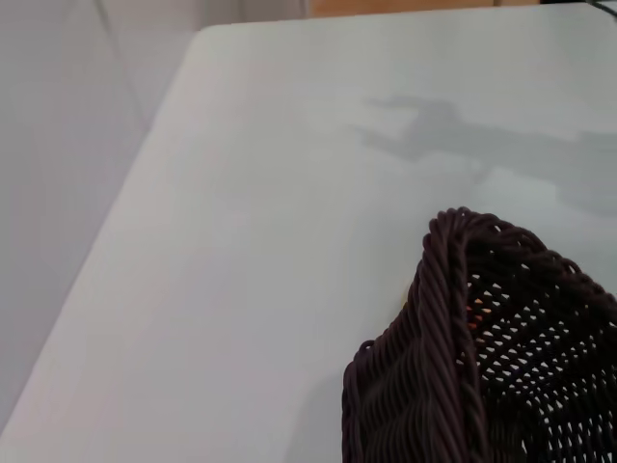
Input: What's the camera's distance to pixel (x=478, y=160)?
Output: Around 574 mm.
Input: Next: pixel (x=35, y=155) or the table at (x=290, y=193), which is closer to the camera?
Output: Pixel (x=35, y=155).
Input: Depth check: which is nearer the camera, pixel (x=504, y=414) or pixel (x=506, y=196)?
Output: Pixel (x=504, y=414).
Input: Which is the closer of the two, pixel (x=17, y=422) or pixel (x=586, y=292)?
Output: Pixel (x=586, y=292).
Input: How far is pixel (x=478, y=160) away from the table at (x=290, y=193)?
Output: Around 186 mm.
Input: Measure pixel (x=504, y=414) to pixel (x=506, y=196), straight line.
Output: Around 220 mm.
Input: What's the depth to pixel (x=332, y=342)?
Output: Around 464 mm.
